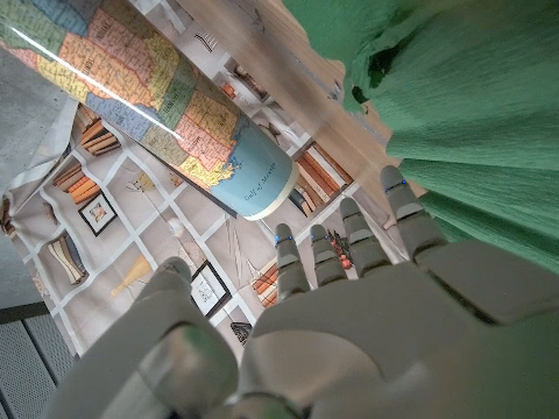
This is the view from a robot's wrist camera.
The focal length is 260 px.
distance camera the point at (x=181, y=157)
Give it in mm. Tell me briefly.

Maybe 335 millimetres.

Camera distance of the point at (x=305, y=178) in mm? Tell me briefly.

About 655 millimetres from the camera.

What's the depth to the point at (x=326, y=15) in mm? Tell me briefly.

Maybe 240 millimetres.

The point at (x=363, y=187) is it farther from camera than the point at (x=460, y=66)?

Yes

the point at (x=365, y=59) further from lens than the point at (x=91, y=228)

No

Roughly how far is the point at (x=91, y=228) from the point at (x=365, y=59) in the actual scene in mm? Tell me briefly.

approx 905 millimetres

